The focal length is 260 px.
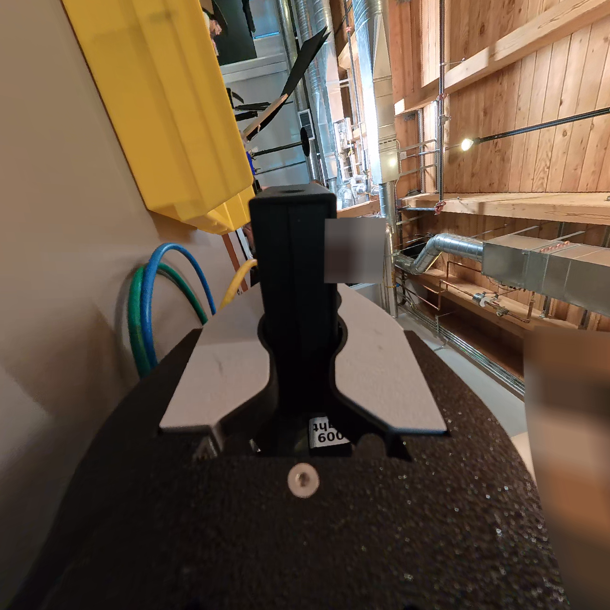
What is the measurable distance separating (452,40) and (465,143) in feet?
3.828

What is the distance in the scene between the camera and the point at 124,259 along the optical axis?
0.176m

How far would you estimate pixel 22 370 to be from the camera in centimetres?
9.1

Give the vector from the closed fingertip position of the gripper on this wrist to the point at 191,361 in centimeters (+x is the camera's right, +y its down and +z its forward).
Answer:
(-3.5, 2.8, -6.3)

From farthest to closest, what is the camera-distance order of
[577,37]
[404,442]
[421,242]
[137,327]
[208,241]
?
[421,242]
[577,37]
[208,241]
[137,327]
[404,442]

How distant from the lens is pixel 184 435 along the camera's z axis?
2.39 inches

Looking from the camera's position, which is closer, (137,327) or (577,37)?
(137,327)

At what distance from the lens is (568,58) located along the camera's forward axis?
1.965 m

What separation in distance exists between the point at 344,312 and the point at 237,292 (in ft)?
1.836

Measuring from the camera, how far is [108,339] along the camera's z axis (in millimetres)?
138

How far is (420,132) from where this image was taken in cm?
363.5

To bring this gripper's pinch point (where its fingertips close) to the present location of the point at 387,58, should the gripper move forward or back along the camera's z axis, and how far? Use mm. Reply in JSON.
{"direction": "forward", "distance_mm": 2812}

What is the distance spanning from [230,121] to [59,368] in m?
0.224

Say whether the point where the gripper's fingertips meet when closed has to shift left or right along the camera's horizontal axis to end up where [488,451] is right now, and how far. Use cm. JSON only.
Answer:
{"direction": "right", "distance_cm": 4.2}

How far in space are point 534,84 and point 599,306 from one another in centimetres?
204.2

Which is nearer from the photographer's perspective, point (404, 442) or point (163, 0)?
point (404, 442)

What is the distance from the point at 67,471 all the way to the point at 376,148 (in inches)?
158.65

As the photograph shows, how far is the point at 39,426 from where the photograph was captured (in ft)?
0.299

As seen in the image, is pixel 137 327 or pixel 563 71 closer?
pixel 137 327

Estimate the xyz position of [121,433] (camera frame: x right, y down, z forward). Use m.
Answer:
(-0.043, 0.030, 0.061)

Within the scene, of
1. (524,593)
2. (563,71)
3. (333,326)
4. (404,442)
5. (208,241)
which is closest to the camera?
(524,593)

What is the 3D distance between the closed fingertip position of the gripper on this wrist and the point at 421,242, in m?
4.658

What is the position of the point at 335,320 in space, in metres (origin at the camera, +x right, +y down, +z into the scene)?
(0.011, 0.005, 0.090)

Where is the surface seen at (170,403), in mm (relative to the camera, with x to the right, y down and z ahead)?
(-35, 26, 67)

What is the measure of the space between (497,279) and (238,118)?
2.680m

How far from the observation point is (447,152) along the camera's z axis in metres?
3.345

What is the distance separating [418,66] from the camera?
3385mm
